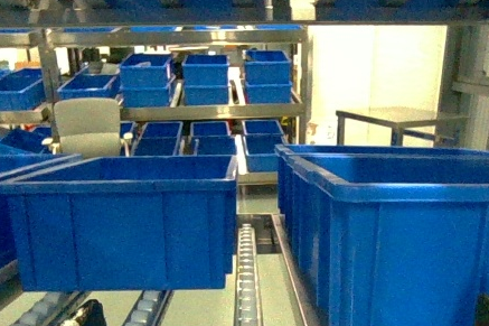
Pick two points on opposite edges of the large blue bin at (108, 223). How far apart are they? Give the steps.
Real span ≈ 32.3 cm
Opposite edges: (13, 226), (234, 221)
Span in pixels = sqrt((234 - 13)^2 + (226 - 221)^2) = 221 px
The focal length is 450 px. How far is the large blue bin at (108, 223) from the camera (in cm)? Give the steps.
Depth = focal length * real span / span in pixels = 450 * 32.3 / 221 = 65.8 cm
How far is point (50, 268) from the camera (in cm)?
67.1
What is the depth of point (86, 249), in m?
0.67
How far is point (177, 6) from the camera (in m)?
0.91
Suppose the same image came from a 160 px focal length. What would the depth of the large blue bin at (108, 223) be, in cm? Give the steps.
Depth = focal length * real span / span in pixels = 160 * 32.3 / 221 = 23.4 cm
